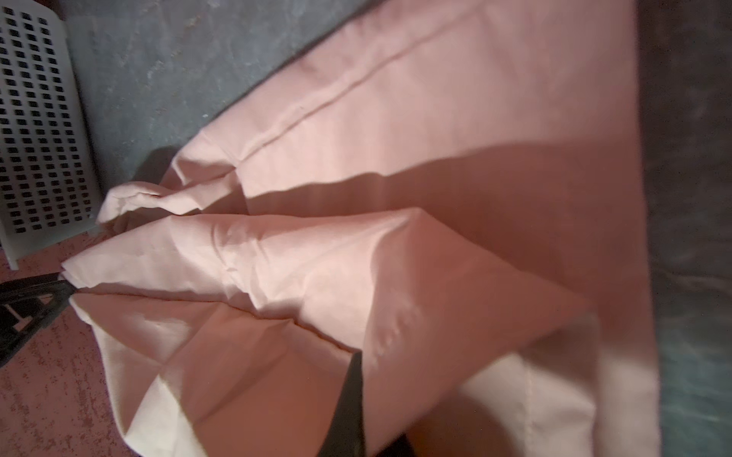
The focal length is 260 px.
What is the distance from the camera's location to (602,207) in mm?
78

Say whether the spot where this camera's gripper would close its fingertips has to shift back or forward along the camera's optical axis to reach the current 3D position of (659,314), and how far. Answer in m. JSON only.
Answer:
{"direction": "back", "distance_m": 0.018}

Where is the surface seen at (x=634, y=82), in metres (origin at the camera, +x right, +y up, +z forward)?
(0.074, 0.035, 0.069)

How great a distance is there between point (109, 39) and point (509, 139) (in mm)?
401

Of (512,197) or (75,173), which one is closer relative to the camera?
(512,197)

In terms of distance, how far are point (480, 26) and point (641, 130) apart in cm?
5.4

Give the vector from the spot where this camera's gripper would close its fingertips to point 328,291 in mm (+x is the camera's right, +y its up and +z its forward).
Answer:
(-16, 17, 36)

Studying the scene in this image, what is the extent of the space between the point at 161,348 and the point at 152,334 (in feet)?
0.048

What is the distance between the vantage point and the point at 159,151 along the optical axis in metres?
0.257

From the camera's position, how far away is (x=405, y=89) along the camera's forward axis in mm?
96

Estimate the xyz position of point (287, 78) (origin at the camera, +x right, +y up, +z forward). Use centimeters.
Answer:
(-3.4, 6.2, 11.9)

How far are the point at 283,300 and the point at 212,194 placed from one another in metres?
0.085

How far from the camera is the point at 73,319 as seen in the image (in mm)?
576

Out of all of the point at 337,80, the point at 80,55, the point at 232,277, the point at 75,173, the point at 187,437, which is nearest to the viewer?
the point at 337,80

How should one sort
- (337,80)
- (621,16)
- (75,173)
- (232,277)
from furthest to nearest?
(75,173), (232,277), (337,80), (621,16)

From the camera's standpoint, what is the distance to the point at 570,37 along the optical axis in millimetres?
74

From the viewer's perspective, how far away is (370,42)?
0.097 metres

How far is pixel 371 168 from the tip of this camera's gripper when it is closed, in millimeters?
73

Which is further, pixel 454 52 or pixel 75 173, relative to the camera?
pixel 75 173

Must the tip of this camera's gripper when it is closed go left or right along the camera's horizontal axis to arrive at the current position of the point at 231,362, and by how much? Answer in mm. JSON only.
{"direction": "left", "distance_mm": 73}

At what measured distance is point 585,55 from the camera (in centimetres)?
7.3

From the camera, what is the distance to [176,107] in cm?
21.8

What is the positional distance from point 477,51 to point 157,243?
24.3 cm

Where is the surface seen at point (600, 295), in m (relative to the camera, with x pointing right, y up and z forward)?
(0.076, -0.022, 0.082)

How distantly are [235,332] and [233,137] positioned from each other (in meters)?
0.112

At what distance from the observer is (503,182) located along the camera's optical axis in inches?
3.45

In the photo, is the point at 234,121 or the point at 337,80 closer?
the point at 337,80
